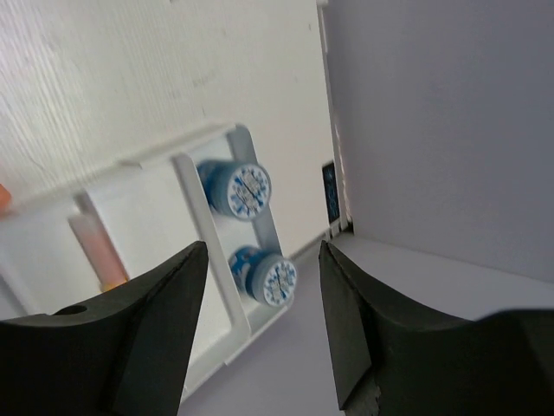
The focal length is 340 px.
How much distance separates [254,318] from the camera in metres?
0.470

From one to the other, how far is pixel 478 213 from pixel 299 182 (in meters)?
0.264

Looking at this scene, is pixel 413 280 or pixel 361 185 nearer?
pixel 413 280

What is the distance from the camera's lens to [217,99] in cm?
40.3

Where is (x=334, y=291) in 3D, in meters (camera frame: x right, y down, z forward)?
(0.019, 0.026, 0.111)

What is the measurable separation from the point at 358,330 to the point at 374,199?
550mm

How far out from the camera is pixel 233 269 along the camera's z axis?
43.8cm

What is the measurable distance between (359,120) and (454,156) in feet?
0.524

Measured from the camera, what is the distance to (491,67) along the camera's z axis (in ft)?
1.317

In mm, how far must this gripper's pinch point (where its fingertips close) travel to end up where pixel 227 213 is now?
218

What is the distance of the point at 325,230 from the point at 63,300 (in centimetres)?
40.7

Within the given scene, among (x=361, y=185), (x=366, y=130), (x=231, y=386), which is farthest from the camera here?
(x=361, y=185)

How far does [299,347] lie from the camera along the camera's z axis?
0.446 meters

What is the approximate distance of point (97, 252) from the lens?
12.29 inches

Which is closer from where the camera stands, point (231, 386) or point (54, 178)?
point (54, 178)

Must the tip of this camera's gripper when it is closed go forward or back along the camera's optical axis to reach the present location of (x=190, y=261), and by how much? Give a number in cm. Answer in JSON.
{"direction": "back", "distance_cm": 2.9}

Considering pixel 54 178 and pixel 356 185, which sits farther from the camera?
pixel 356 185

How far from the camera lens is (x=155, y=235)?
1.211 feet

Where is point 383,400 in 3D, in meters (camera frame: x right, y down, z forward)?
(0.022, 0.039, 0.070)

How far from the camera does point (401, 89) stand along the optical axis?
1.611ft

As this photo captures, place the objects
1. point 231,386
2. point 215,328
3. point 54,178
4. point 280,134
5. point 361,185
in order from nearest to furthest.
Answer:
1. point 54,178
2. point 231,386
3. point 215,328
4. point 280,134
5. point 361,185

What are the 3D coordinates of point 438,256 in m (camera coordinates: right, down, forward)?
(0.266, 0.071, 0.558)

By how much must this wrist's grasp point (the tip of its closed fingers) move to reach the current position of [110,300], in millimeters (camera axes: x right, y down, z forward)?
(-35, 5, -65)

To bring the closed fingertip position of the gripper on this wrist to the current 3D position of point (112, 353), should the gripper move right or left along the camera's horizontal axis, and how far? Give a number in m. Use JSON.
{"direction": "left", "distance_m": 0.025}

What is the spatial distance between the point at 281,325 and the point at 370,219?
26.7cm

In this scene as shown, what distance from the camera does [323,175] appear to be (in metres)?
0.568

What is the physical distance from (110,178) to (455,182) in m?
0.450
